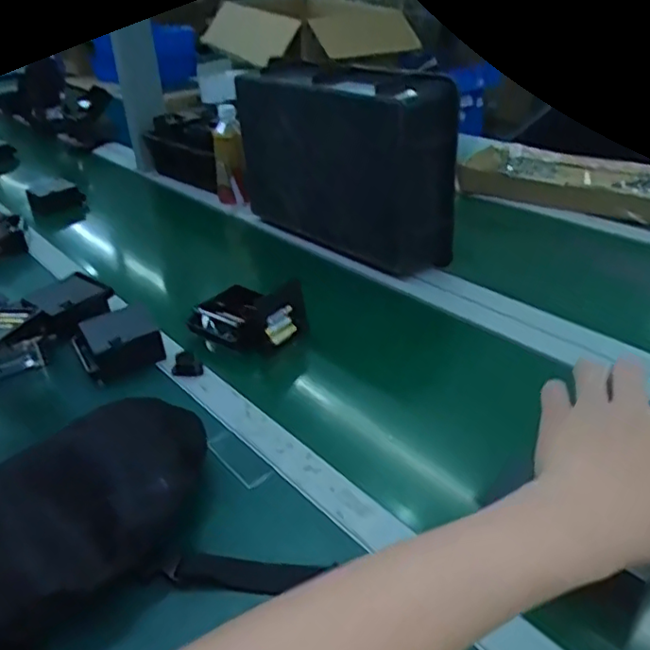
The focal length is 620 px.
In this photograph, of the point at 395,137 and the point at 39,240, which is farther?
the point at 39,240

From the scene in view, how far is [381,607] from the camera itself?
0.273 meters

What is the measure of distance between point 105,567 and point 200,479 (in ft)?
0.355

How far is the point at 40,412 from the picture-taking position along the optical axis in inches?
29.42

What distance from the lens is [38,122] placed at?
229.0 centimetres

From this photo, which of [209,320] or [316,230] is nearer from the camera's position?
[209,320]

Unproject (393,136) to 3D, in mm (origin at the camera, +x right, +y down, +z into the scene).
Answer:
(93, -255, 836)

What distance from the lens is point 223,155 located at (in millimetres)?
1246

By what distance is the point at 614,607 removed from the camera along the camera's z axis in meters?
0.488

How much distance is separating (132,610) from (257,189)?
0.894 m

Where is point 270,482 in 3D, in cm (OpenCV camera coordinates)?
(-5.2, 15.0, 58.9)

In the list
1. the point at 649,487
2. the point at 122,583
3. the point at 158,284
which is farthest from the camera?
the point at 158,284

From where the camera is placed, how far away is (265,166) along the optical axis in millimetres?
1180

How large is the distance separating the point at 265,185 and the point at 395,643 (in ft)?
3.398

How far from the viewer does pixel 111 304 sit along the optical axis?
0.878 m

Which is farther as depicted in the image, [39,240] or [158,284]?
[158,284]

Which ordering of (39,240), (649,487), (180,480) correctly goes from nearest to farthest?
(649,487) < (180,480) < (39,240)

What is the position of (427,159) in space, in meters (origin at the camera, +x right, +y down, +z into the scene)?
(0.139, -0.225, 0.839)

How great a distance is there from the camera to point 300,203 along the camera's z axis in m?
1.110

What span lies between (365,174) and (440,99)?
0.157 meters

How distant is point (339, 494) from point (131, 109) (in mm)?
1309

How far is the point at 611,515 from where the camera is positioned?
32.4 cm

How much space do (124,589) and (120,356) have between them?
32.4 cm
